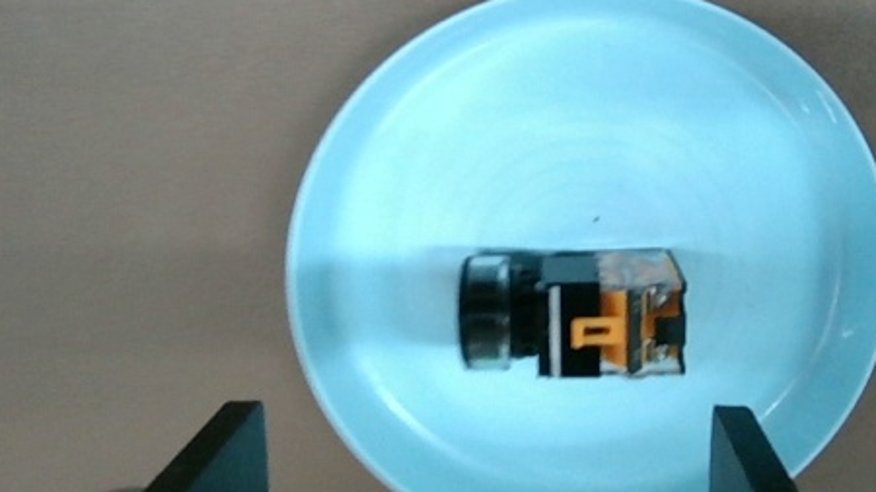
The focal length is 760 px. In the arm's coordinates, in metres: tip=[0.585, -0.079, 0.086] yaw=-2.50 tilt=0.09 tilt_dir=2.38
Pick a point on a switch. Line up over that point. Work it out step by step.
Switch: at (579, 314)
Where the gripper would land: (497, 338)
Gap right in the picture: about 0.024 m
Gap up in the picture: about 0.008 m
Picture right, in the arm's axes = (cos(yaw), sin(yaw)) = (cos(-2.50), sin(-2.50)) = (-0.801, -0.598)
Picture up, in the arm's axes = (-sin(yaw), cos(yaw)) = (0.598, -0.801)
Move = gap right * picture right + gap up * picture up = 0.024 * (-0.801, -0.598) + 0.008 * (0.598, -0.801) = (-0.014, -0.021) m
New position = tip + move = (0.585, -0.079) + (-0.014, -0.021) = (0.571, -0.100) m
Distance to move = sqrt((-0.014)^2 + (-0.021)^2) = 0.025 m
Lined up already (within 0.02 m)? 0.025 >= 0.02, so no
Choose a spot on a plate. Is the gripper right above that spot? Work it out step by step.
Plate: at (588, 76)
Where the gripper would land: (497, 338)
Gap right in the picture: about 0.029 m
Gap up in the picture: about 0.074 m
Picture right, in the arm's axes = (cos(yaw), sin(yaw)) = (cos(-2.50), sin(-2.50)) = (-0.801, -0.598)
Picture up, in the arm's axes = (-sin(yaw), cos(yaw)) = (0.598, -0.801)
Move = gap right * picture right + gap up * picture up = 0.029 * (-0.801, -0.598) + 0.074 * (0.598, -0.801) = (0.021, -0.077) m
New position = tip + move = (0.585, -0.079) + (0.021, -0.077) = (0.606, -0.156) m
Distance to move = sqrt(0.021^2 + (-0.077)^2) = 0.080 m
Lined up (within 0.02 m)? 0.080 >= 0.02, so no
